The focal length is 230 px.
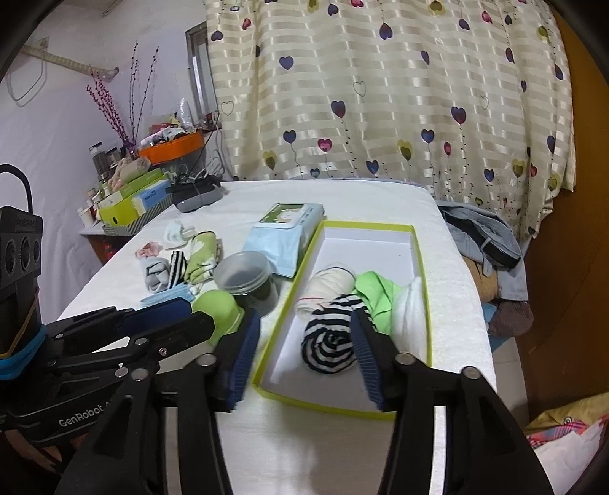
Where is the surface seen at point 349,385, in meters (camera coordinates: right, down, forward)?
(0.044, 0.123, 0.194)

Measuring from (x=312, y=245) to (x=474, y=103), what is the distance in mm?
753

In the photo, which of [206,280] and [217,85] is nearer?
[206,280]

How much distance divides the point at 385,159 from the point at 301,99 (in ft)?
1.12

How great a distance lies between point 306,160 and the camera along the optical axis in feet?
2.52

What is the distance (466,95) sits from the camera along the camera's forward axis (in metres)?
0.49

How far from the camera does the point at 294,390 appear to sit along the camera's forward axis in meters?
0.20

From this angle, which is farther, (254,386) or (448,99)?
(448,99)

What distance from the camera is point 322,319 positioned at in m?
0.20

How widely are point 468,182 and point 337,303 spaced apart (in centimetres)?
82.0

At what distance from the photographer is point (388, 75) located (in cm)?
53.6

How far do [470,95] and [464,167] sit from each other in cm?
27.8

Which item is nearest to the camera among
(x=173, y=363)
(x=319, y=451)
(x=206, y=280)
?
(x=319, y=451)

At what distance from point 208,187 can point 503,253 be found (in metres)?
0.83

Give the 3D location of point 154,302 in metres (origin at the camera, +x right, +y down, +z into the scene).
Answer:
(-0.196, 0.062, 0.260)

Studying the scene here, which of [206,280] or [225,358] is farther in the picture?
[206,280]

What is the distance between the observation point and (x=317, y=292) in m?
0.24

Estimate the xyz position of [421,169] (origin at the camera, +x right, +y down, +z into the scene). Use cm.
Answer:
(40.4, -29.3, 69.2)

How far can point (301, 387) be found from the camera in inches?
7.85

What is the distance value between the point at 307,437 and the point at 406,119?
81.6 cm

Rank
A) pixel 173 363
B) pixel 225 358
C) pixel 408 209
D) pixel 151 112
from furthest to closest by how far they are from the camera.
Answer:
pixel 151 112 > pixel 408 209 > pixel 173 363 > pixel 225 358

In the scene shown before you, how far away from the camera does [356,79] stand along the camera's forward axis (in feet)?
1.77

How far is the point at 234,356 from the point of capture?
78 millimetres
